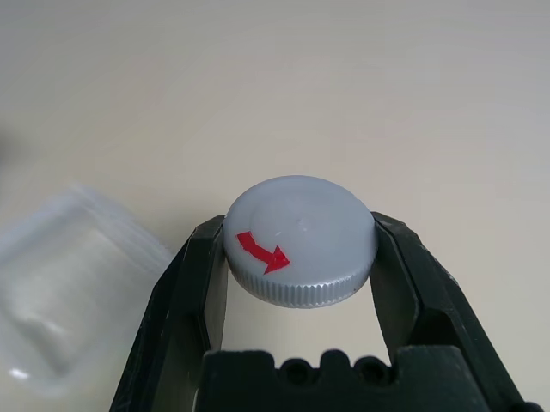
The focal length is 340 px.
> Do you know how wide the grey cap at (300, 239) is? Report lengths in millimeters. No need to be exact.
50 mm
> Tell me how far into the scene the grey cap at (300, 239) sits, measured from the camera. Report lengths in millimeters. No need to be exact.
108 mm
